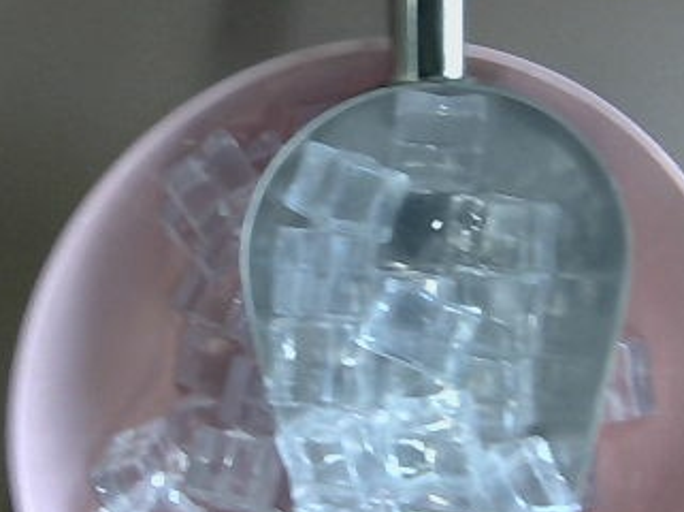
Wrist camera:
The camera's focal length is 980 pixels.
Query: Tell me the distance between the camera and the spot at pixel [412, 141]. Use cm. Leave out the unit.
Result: 26.2
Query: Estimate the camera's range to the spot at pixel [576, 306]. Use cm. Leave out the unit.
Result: 27.1
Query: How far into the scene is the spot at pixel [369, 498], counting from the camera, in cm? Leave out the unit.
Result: 26.6
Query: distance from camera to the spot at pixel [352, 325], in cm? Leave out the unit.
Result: 26.1
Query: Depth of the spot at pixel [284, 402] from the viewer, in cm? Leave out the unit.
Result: 26.1
